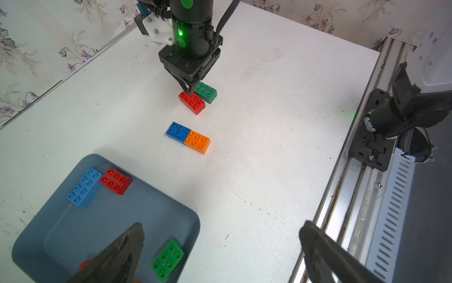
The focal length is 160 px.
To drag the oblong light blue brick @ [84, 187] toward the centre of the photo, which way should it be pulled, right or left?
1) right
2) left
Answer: 1) right
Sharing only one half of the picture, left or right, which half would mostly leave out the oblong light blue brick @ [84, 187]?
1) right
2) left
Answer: 1) right
